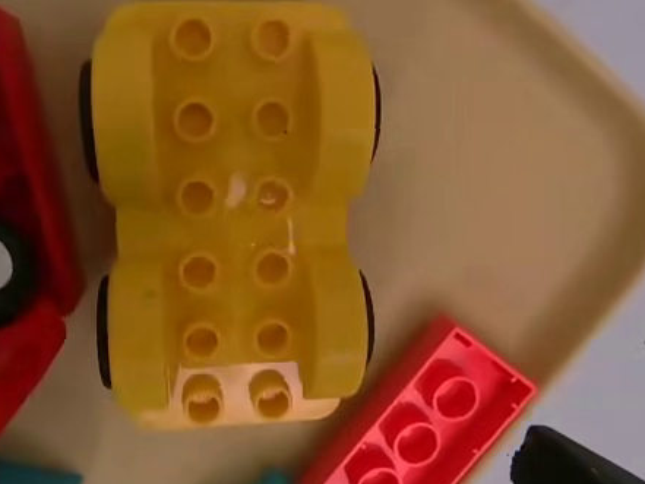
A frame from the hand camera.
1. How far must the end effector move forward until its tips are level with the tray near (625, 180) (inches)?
3.1
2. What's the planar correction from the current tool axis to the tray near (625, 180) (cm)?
right 10.5, up 2.2
